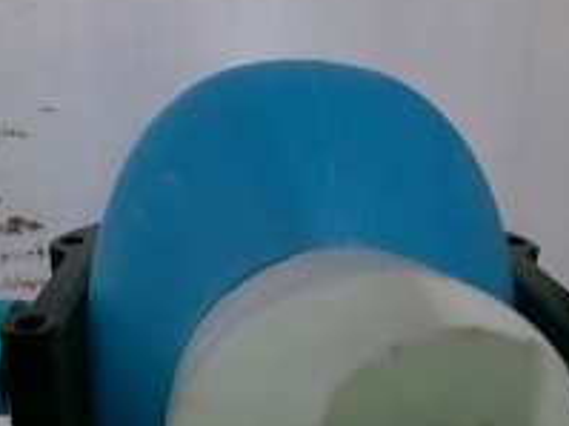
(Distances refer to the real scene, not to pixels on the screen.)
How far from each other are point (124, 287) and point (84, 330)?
0.034 feet

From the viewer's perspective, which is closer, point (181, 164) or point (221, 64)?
point (181, 164)

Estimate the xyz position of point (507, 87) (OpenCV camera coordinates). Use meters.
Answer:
(0.084, -0.048, 0.248)

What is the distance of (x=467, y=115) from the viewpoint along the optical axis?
24.6cm

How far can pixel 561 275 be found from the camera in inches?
10.15

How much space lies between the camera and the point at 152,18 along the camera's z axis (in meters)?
0.224

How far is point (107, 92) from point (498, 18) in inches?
5.85

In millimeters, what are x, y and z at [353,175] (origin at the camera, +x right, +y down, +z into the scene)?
(9, -5, 82)

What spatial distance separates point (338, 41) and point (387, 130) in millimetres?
156

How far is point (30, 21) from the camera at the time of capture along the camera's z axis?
21.7 centimetres

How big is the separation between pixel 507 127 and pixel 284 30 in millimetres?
94

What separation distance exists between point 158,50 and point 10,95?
56mm

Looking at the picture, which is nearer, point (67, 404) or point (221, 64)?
point (67, 404)

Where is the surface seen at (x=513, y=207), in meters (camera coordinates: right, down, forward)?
(0.089, -0.002, 0.253)

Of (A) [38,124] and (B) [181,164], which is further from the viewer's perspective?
(A) [38,124]

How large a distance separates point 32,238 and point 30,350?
0.161m

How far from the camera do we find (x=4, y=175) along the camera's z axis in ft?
0.720

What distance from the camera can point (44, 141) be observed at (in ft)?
0.724

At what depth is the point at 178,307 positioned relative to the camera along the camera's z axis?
0.252ft

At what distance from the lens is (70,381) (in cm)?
7.8

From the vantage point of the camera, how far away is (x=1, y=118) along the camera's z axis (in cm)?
21.8
